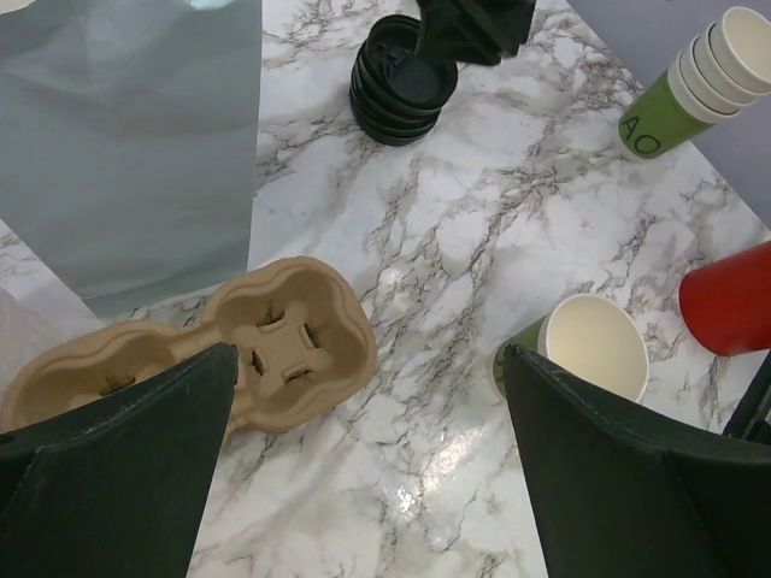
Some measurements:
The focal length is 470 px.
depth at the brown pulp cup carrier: 35.7 cm
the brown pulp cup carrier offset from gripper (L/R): 6.6 cm left
